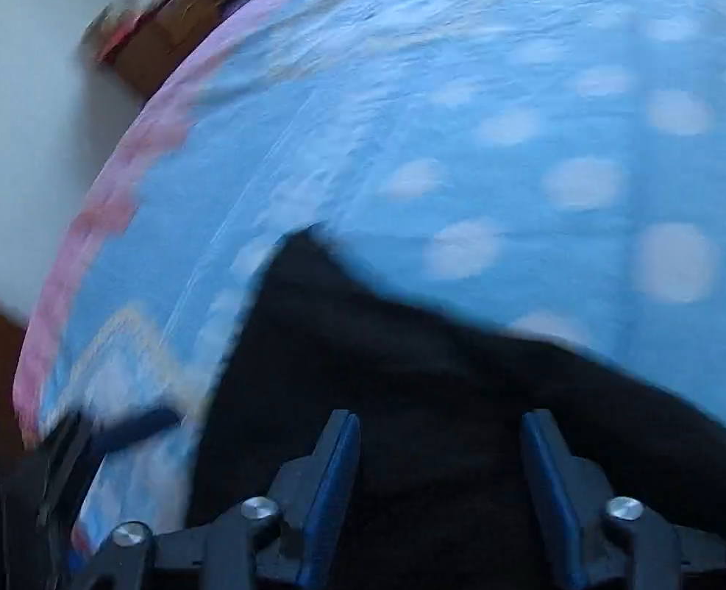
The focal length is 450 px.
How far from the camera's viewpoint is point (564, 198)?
164mm

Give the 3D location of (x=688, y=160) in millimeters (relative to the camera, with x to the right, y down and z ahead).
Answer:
(124, -54, 137)

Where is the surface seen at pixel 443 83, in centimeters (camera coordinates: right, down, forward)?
(4.6, -13.2, 25.7)

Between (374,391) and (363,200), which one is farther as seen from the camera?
(363,200)

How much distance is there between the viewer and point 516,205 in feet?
0.578

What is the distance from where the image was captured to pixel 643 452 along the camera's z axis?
9.9 centimetres

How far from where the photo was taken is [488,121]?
8.44 inches

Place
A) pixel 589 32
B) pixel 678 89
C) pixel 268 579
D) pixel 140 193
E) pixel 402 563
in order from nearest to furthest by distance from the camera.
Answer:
pixel 268 579 → pixel 402 563 → pixel 678 89 → pixel 589 32 → pixel 140 193

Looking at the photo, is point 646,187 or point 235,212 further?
point 235,212

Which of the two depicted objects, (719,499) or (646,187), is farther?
(646,187)

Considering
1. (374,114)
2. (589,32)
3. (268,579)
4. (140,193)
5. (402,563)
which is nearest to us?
(268,579)

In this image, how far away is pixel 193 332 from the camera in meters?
0.268

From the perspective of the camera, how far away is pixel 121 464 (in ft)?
0.833

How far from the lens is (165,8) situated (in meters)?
1.500

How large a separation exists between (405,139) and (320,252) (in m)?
0.089

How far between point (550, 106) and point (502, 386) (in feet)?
0.474

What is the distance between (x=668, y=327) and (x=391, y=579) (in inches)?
4.77

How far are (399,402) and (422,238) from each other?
7.6cm

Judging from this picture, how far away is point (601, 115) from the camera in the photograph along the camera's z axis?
0.174m

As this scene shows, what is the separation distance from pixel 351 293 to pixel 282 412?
0.056 m

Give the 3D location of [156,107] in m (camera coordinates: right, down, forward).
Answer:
(-0.323, -0.278, 0.594)

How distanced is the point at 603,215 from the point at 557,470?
0.348 feet

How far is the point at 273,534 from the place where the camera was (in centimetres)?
7.6
